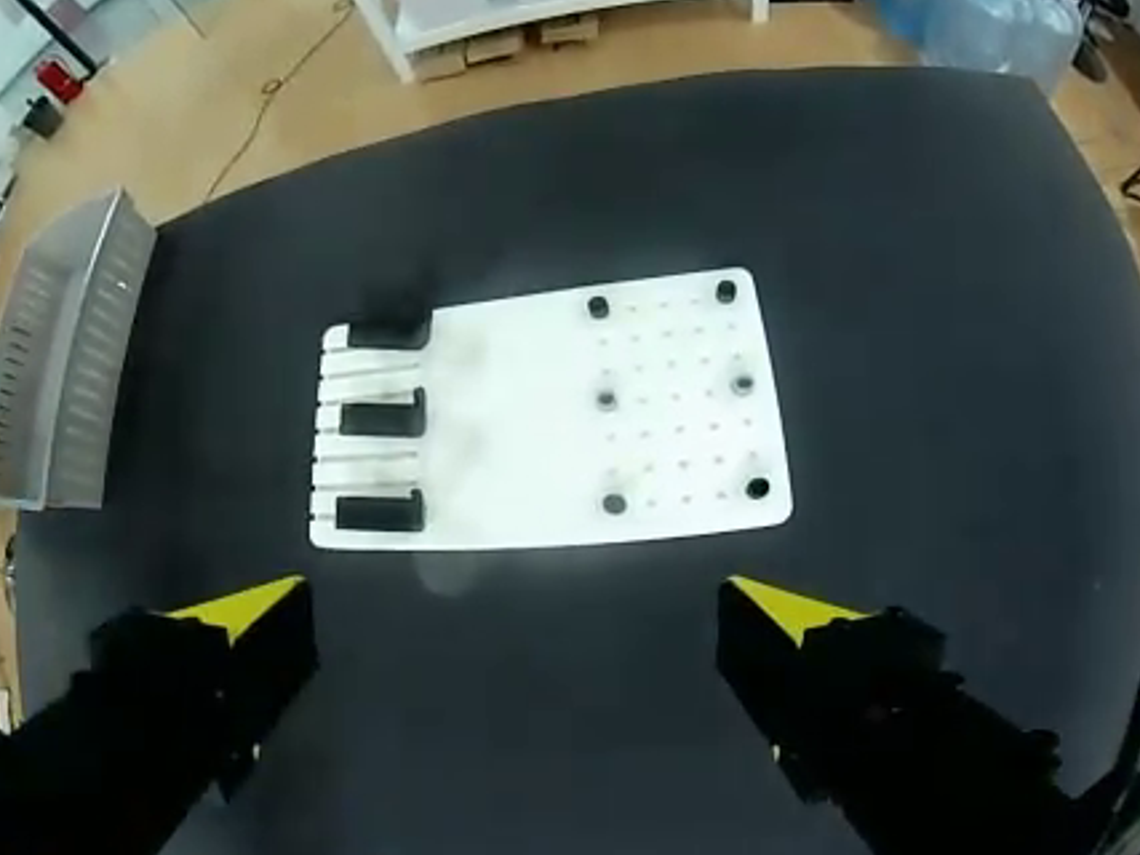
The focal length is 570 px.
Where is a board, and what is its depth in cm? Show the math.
Position in the image: (626, 423)
Opposite edges: (526, 295), (554, 545)
Size in the image = √((554 - 526)² + (545 - 295)²) = 252 px
True size ≈ 15.7 cm
Distance from the camera = focal length × true size / size in the image = 570 × 15.7 / 252 = 35.5 cm
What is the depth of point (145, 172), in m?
1.870
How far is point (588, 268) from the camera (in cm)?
36.5
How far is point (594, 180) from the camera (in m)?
0.388
